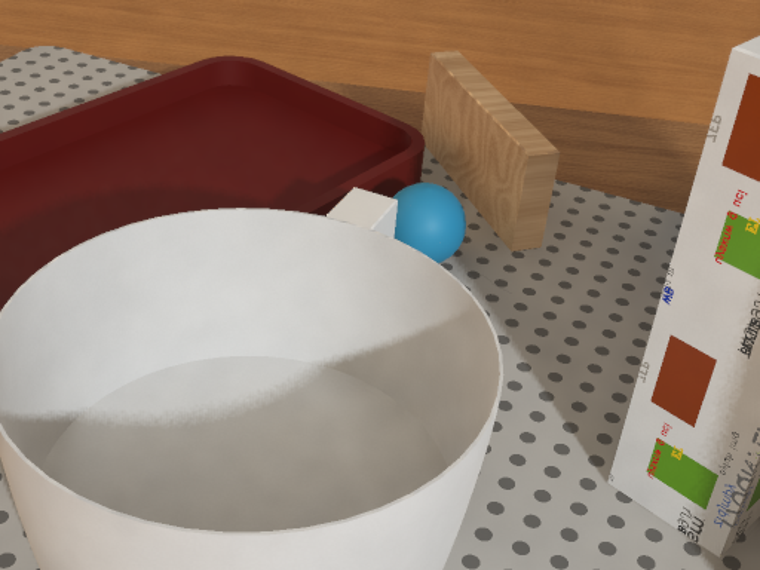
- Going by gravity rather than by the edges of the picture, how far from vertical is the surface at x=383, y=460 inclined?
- 90°.
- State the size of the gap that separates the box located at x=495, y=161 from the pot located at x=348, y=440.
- 5.1 inches.
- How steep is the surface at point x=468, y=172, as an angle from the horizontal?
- 90°.
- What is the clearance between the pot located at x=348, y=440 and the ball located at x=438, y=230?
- 3.3 inches.
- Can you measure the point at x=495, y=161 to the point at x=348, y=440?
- 7.6 inches.
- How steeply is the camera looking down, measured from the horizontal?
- 35°.
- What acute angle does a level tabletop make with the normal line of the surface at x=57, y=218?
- 90°.
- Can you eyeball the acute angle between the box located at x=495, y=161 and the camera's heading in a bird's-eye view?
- 24°.
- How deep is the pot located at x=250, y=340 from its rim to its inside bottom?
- 2.6 inches.
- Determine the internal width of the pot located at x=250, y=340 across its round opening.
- 6.3 inches.
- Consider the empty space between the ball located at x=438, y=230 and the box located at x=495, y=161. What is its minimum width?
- 1.1 inches.
